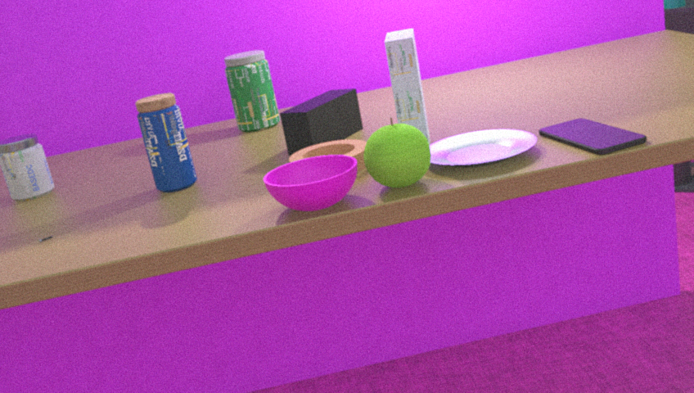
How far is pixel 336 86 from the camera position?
1.665m

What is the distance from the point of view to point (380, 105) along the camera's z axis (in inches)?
58.70

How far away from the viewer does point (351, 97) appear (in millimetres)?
1305

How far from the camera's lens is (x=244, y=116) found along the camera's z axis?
4.783 feet

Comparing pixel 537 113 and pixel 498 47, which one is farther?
pixel 498 47

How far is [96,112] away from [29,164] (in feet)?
1.213

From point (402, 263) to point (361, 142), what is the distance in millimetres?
692

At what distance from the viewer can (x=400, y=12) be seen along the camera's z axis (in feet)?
5.373

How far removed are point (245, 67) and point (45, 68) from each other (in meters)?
0.444

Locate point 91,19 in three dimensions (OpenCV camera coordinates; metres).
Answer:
(-0.501, -0.347, 1.568)

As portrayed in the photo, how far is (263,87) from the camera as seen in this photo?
1.448 metres

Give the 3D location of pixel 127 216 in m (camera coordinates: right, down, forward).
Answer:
(-0.302, 0.028, 1.101)

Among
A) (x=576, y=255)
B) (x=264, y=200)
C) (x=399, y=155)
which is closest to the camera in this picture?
(x=399, y=155)

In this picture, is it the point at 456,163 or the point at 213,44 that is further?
the point at 213,44

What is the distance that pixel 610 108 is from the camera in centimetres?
117.5

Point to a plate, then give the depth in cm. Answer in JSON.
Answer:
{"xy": [480, 147], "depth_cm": 109.0}

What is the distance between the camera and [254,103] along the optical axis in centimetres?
144.6

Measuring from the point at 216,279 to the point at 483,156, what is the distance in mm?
878
